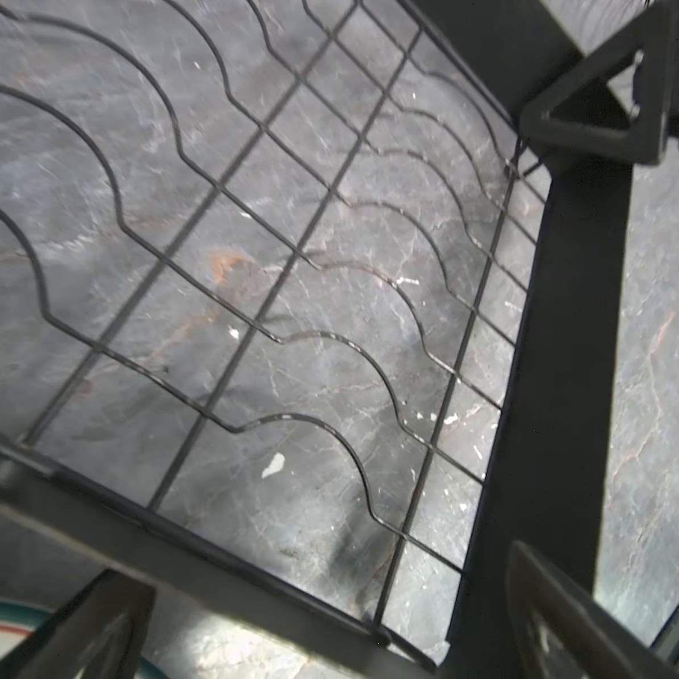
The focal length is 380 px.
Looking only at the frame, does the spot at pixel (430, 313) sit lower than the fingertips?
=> no
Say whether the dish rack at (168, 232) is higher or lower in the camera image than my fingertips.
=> higher
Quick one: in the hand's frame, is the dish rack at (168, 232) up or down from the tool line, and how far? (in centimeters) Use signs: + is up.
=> 6
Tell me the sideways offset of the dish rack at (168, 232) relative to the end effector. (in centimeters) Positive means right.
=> -6
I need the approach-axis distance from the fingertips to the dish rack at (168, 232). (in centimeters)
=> 9
